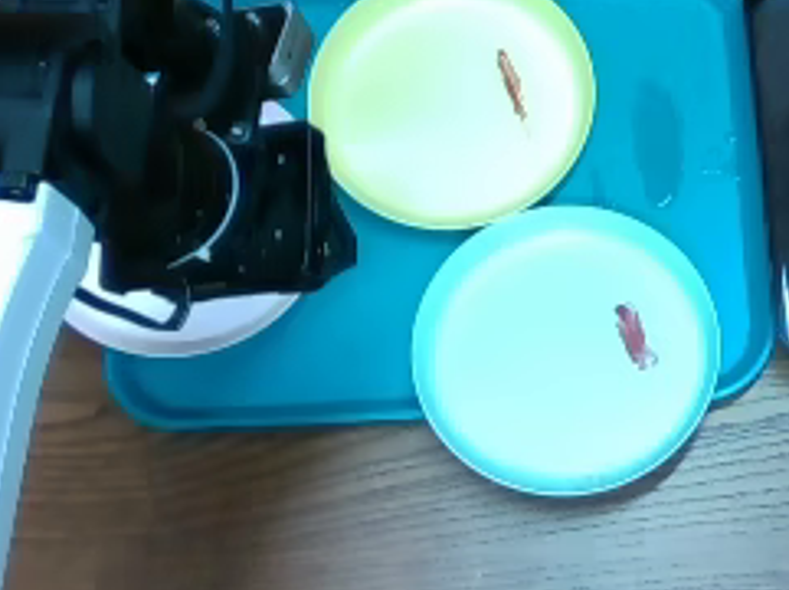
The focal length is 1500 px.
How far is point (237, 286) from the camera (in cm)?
62.3
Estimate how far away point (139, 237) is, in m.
0.57
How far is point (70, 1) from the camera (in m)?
0.52
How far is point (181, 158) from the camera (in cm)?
56.9
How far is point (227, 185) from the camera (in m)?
0.60
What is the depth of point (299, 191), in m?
0.61
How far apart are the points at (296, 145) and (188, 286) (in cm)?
7.6
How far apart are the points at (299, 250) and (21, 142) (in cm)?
17.3
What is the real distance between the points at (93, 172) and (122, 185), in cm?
5.6
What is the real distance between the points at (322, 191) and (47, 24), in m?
0.22
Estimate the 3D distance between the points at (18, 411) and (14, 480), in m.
0.02
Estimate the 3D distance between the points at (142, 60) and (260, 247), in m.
0.09
